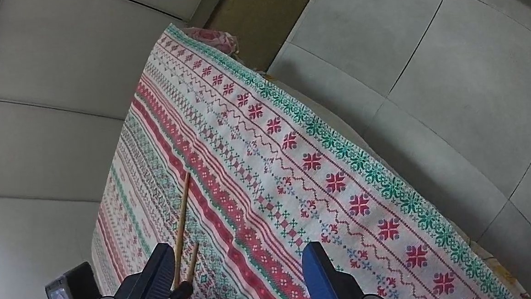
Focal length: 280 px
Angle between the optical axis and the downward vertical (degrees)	41
